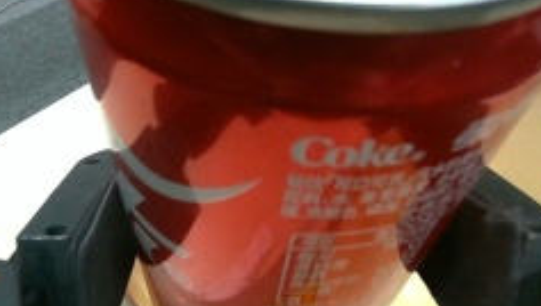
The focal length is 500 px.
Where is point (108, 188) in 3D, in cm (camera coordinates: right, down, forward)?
(-2.8, 0.6, 8.3)

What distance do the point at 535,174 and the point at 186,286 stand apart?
0.531ft

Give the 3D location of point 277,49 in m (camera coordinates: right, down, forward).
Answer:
(0.000, -0.009, 0.041)

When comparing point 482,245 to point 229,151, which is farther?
point 482,245

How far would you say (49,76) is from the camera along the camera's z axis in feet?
4.159

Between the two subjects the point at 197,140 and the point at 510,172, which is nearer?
the point at 197,140

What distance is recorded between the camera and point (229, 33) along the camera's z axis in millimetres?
42

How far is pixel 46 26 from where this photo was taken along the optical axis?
1394 millimetres

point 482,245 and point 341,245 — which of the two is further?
point 482,245

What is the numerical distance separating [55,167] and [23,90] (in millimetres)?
1067

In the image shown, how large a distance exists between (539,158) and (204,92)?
0.571 ft

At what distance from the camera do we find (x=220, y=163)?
5.1 cm

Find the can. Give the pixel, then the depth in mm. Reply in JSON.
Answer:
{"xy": [323, 158], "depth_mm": 48}

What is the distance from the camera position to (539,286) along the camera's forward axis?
0.073 m

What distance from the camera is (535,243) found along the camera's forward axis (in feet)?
0.233

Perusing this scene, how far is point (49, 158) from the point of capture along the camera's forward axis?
31.1cm

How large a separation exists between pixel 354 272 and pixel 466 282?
29 millimetres

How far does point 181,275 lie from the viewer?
71 millimetres
